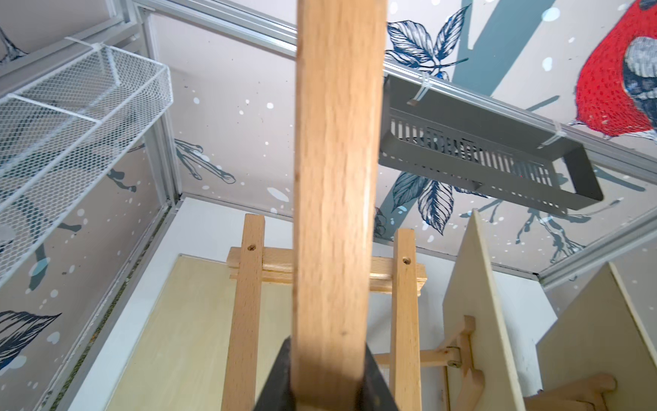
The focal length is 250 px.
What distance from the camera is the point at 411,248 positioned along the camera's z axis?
9.51 inches

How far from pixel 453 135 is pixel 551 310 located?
0.677 m

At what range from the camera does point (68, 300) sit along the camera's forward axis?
0.406 m

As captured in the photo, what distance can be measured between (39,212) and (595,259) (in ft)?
3.892

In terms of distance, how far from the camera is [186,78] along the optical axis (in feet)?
1.544

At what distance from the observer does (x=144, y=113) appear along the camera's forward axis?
1.085 feet

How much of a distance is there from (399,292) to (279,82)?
0.416 meters

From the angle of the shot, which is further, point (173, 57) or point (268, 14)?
point (173, 57)

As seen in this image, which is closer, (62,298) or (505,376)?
(505,376)

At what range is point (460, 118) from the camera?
0.464 m

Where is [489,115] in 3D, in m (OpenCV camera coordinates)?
(0.283, -0.148, 0.454)

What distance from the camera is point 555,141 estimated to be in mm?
485

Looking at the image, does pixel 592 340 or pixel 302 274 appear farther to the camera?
pixel 592 340

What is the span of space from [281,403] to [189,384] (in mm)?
472

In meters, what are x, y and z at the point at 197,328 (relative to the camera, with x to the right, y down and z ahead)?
(-0.247, 0.215, 0.467)

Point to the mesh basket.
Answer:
(81,103)

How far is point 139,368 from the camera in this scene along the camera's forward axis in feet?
1.338

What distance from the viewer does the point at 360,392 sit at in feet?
0.241
